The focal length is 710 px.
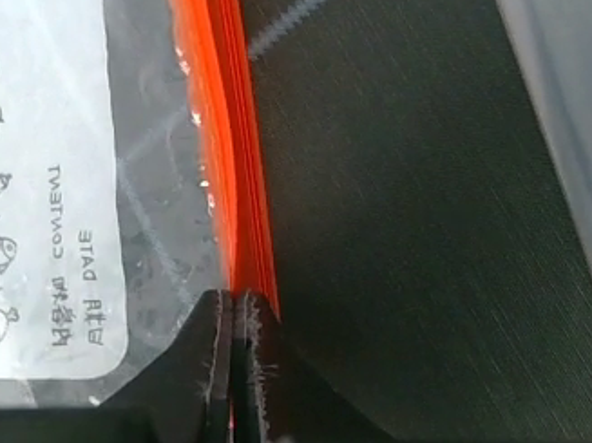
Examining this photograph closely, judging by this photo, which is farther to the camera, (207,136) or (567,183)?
(207,136)

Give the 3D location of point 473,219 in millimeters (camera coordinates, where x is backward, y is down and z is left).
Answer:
(-132, 0, -32)

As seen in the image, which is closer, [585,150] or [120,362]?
[585,150]

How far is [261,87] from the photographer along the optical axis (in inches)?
5.83

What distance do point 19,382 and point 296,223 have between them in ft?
0.305

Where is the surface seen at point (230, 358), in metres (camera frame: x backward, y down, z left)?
(-0.109, 0.021, 0.010)

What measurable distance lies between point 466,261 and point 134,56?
0.086 meters

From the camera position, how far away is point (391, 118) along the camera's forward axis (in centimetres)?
13.7

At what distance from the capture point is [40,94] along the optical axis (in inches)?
6.80

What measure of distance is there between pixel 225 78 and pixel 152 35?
0.025m

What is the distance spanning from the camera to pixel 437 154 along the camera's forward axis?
13.4 cm

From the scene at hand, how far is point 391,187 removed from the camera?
13.8 cm

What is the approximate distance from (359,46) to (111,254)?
76mm

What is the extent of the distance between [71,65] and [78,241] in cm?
4.3

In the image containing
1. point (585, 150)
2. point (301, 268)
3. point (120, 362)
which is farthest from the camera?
point (120, 362)

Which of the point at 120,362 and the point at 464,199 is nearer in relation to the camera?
the point at 464,199

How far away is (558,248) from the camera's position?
0.415 ft

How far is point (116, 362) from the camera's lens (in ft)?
0.559

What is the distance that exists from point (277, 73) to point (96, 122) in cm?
4.9

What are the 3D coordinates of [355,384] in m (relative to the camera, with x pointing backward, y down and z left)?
(-0.145, 0.033, -0.012)

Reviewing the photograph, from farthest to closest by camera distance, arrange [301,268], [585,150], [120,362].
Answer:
[120,362] → [301,268] → [585,150]

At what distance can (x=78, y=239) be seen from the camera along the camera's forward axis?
0.172m

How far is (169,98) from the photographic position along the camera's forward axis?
158 millimetres
